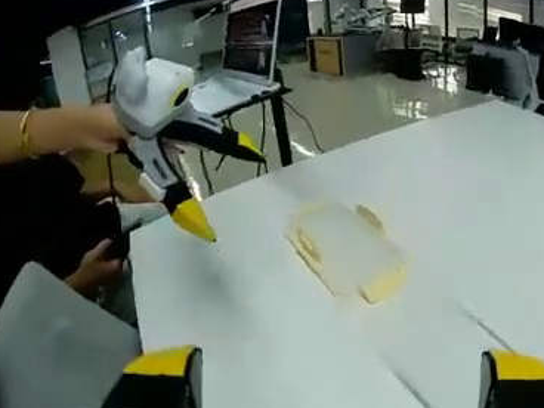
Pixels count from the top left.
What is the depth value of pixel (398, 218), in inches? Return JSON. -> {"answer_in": 17.3}
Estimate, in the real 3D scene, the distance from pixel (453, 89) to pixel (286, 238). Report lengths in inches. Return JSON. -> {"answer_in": 154.3}
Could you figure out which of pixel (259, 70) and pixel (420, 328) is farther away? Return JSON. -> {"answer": "pixel (259, 70)"}
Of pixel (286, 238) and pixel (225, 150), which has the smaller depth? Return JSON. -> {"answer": "pixel (225, 150)"}
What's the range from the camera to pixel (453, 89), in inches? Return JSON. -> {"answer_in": 129.1}
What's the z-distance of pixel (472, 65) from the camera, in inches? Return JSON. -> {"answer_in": 118.9}
